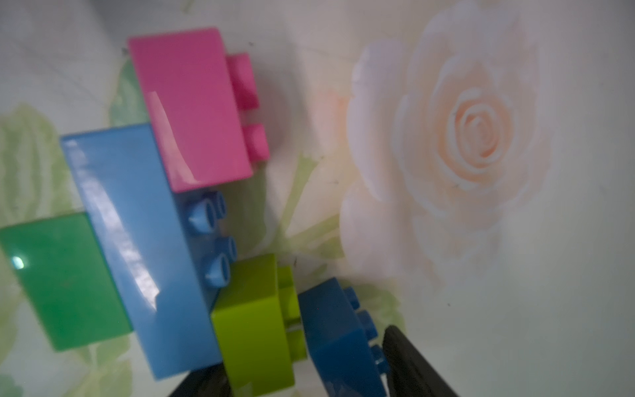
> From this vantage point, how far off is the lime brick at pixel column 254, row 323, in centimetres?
6.4 cm.
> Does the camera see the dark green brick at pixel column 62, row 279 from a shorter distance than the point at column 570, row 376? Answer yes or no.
yes
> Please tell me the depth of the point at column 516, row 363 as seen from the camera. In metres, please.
Around 0.138 m.
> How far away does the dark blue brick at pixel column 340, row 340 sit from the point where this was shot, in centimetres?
Close to 7.1 cm.
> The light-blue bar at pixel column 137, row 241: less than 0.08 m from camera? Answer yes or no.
yes
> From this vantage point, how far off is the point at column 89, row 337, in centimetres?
6.7 cm.
